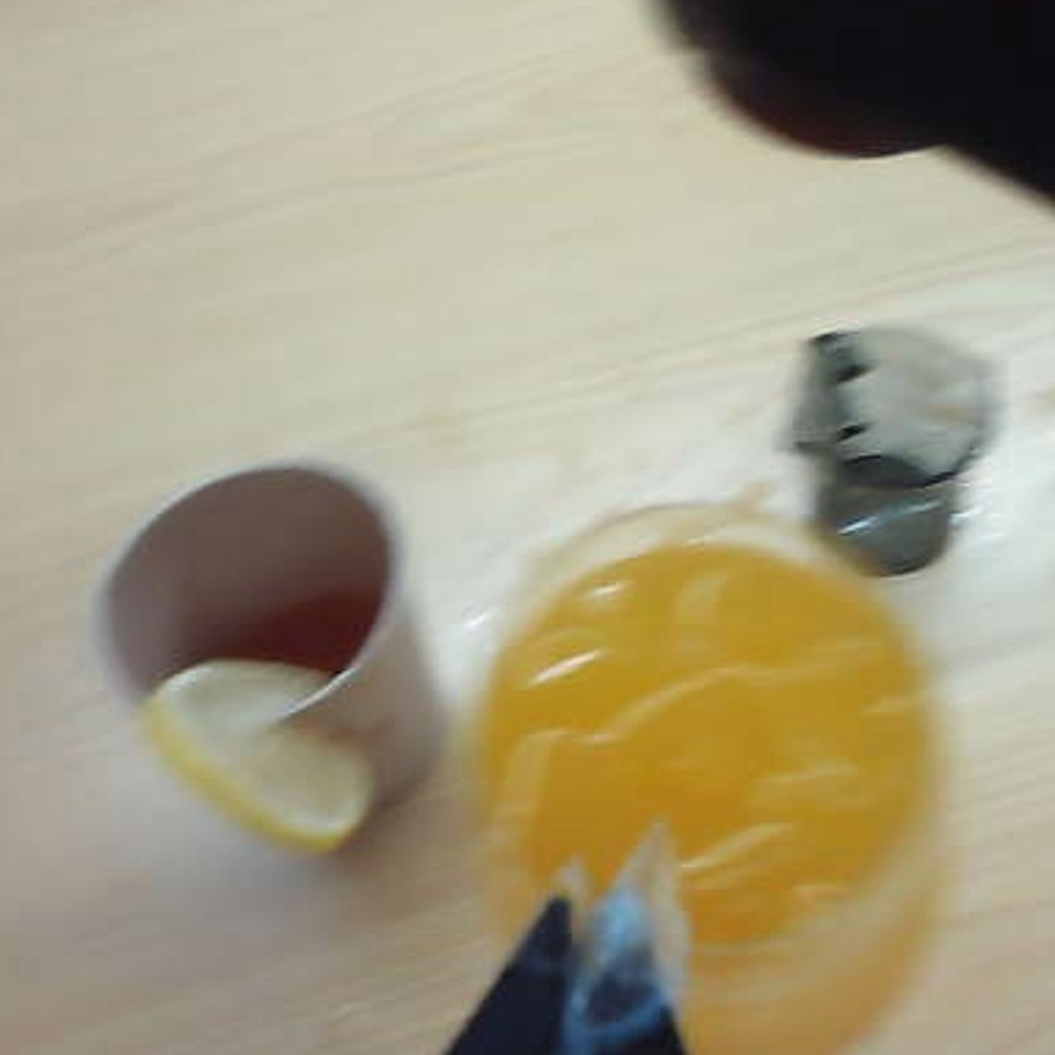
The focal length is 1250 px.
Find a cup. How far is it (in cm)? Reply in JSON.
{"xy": [274, 564], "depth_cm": 35.0}
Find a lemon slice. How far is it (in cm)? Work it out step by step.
Pixel: (299, 785)
Opposite edges: (181, 674), (367, 813)
Apparent span = √((367 - 181)² + (813 - 674)²) = 232 px
Actual span ≈ 5.3 cm
Depth = focal length × actual span / apparent span = 1250 × 5.3 / 232 = 28.6 cm
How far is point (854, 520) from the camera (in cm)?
37.9
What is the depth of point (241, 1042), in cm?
33.3
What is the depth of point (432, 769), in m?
0.37
